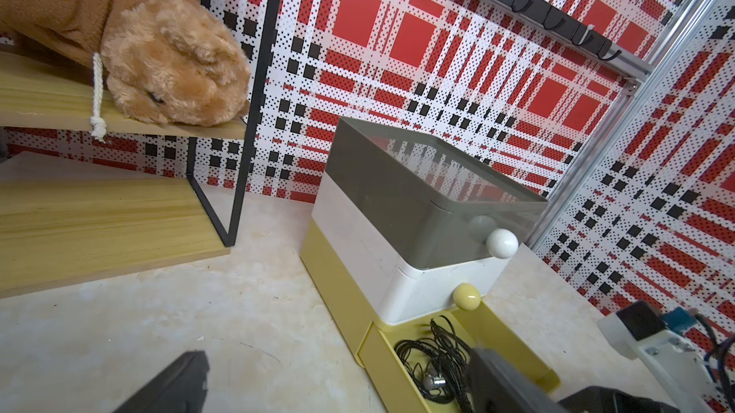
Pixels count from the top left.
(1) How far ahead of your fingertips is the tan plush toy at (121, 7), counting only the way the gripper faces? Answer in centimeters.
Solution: Approximately 20.4 centimeters.
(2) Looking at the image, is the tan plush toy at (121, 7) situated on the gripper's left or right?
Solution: Left.
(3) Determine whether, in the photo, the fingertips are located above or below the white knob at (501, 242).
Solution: Below.
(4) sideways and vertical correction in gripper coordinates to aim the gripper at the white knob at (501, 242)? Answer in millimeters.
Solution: Right: 162 millimeters, then down: 68 millimeters.
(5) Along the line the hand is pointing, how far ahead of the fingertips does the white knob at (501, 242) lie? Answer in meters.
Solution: Approximately 0.170 meters.
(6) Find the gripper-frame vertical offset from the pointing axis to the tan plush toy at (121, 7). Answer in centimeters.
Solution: Up: 11.8 centimeters.
